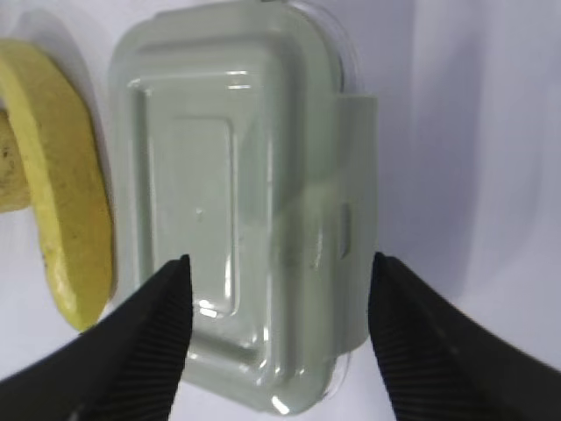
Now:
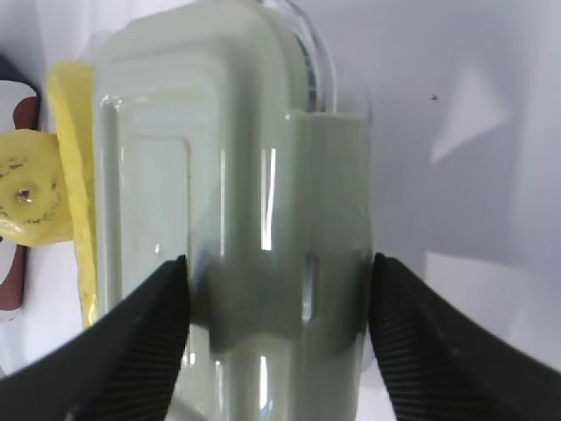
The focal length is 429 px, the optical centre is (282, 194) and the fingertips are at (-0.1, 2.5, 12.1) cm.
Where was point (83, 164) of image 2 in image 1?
[39, 129]
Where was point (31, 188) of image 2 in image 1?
out of view
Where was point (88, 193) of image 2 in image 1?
[48, 156]
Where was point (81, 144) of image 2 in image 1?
[37, 111]
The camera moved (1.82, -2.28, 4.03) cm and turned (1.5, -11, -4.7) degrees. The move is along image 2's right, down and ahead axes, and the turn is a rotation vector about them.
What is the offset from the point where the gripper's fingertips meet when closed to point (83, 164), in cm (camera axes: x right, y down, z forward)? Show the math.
Same point in image 1: (39, 129)
Lens distortion: small
With the camera's turn undone = (39, 129) rotated by (-1.5, 11, 4.7) degrees = (144, 130)
Shift in x = 144 - 83 = 61 px
Pixels from centre = 144 - 282 = -138 px
Depth = (focal length · move right - pixels from centre · move ahead) / shift = (429 · 1.82 - (-138) · 4.03) / 61 = (780.78 - (-556.14)) / 61 = 1336.92 / 61 = 21.9 cm
Right of the camera = (x - centre x) · depth / focal length = (83 - 282) · 21.9 / 429 = -10.2 cm
Down from the camera = (y - centre y) · depth / focal length = (164 - 194) · 21.9 / 429 = -1.5 cm
From the fingertips = (right, down, depth) - fingertips = (-10.2, -1.5, 21.9) - (-0.1, 2.5, 12.1) = (-10.1, -4.0, 9.8) cm
Between the fingers? no
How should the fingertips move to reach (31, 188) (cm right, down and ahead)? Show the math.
Same point in image 1: out of view, so can't triangulate
Depth by eye ≈ 23.5 cm
Right of the camera ≈ -13.6 cm
Down from the camera ≈ -0.3 cm
From the fingertips = (right, down, depth) - fingertips = (-13.6, -0.3, 23.5) - (-0.1, 2.5, 12.1) = (-13.5, -2.8, 11.4) cm
Between the fingers? no
